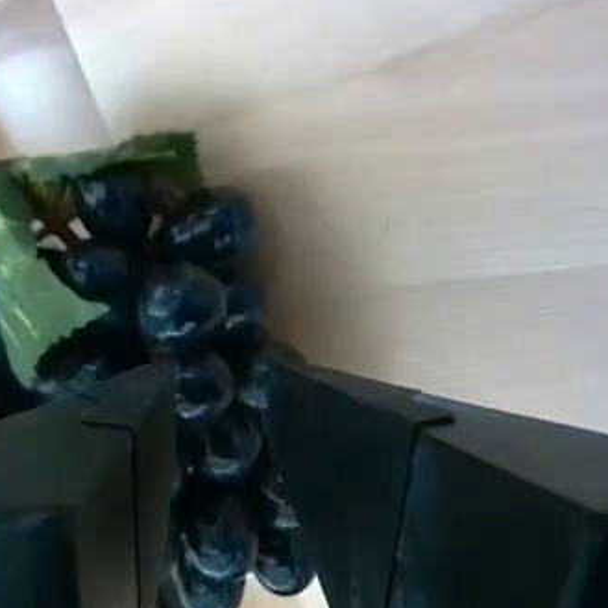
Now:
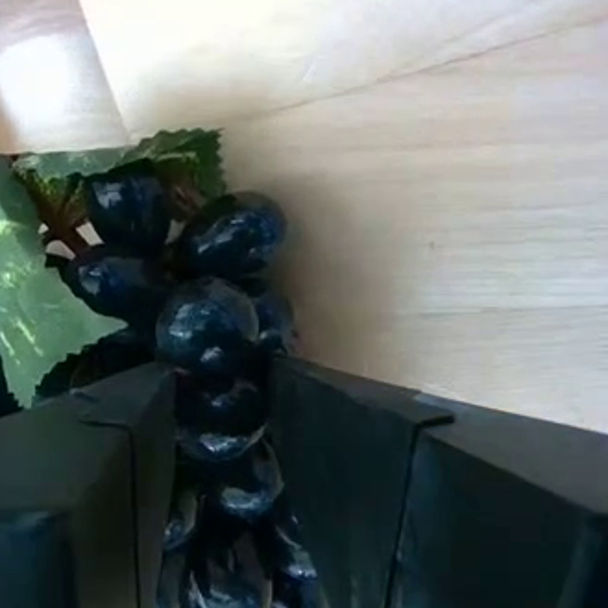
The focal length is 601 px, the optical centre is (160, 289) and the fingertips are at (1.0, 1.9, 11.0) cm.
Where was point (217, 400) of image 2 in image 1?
[190, 372]
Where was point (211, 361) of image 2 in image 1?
[185, 335]
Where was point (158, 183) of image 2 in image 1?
[138, 182]
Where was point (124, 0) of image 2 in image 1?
[100, 16]
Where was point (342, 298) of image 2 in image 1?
[308, 277]
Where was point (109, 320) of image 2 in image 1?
[95, 305]
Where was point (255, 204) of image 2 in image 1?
[228, 197]
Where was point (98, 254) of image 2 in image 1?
[86, 247]
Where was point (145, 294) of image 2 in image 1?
[126, 280]
